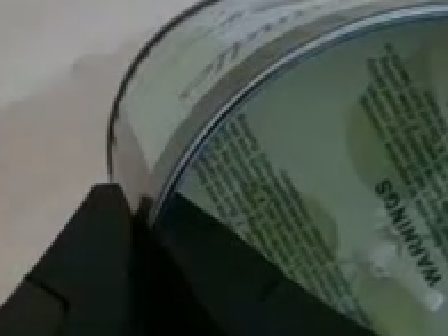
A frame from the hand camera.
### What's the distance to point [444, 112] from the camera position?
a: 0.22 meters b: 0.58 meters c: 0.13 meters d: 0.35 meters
c: 0.13 meters

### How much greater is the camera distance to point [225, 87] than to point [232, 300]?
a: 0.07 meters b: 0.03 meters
b: 0.03 meters

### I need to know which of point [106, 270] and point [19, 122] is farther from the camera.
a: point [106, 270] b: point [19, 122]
b: point [19, 122]

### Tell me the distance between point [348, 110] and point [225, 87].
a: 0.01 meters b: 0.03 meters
b: 0.03 meters

